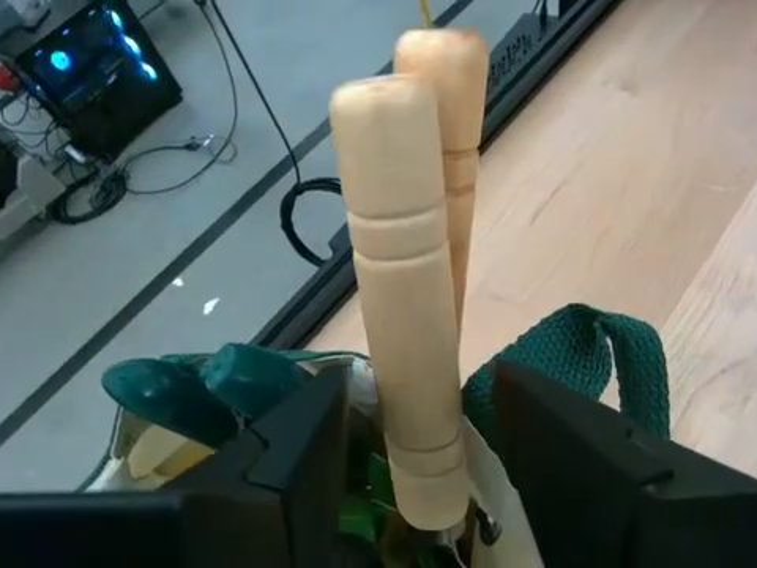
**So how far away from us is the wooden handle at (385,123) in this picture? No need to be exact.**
From the lens, the wooden handle at (385,123) is about 8 centimetres away.

